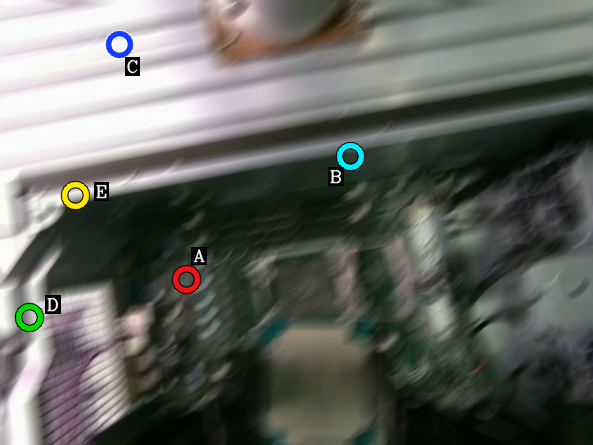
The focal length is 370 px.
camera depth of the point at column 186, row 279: 0.340 metres.
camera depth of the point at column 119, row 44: 0.371 metres.
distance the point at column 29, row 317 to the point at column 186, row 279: 0.141 metres.
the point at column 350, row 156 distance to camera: 0.254 metres.
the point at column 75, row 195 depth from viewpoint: 0.197 metres.
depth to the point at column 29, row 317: 0.210 metres.
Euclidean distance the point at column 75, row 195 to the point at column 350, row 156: 0.170 metres.
